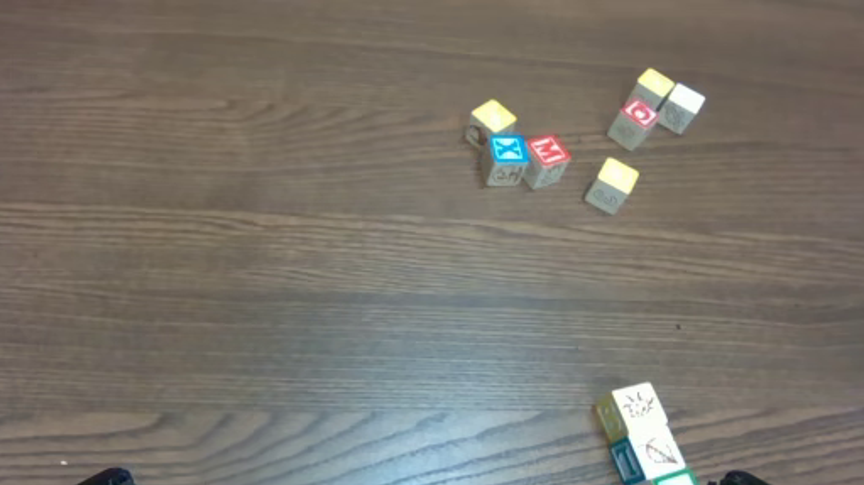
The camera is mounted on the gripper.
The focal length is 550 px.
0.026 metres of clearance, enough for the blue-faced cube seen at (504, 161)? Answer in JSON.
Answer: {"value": false}
